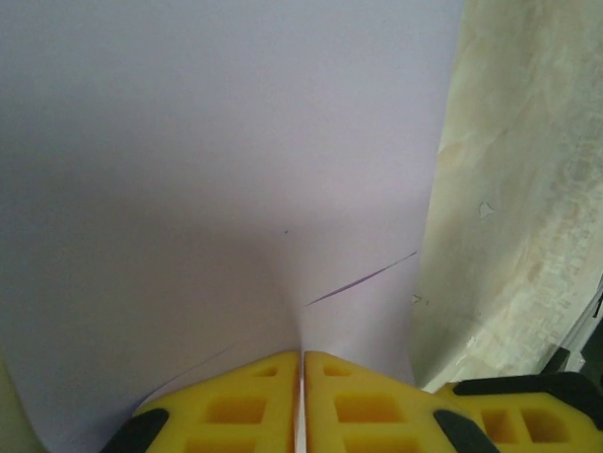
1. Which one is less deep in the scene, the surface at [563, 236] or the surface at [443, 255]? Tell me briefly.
The surface at [443, 255], it seems.
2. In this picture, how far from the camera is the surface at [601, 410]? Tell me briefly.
Looks like 4.3 inches.
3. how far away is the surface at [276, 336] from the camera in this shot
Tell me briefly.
3.4 inches or so.
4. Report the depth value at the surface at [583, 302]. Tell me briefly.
Estimated at 17.5 inches.
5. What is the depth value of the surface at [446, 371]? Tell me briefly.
The camera is 6.9 inches from the surface at [446, 371].
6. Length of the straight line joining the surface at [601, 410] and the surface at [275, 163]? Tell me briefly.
Around 4.5 inches, point to point.
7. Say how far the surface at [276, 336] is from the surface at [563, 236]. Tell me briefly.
It's about 10.1 inches.
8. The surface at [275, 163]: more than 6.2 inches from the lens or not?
no
